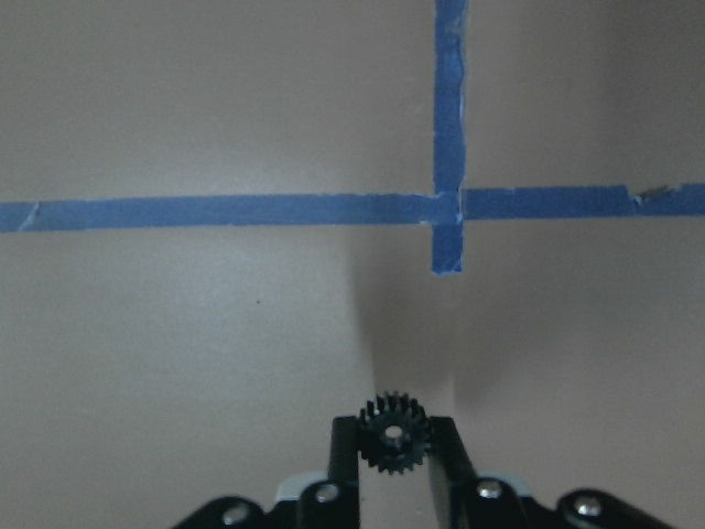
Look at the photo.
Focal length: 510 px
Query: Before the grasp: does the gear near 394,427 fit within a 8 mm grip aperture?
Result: no
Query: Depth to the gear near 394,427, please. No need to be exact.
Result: approximately 149 mm
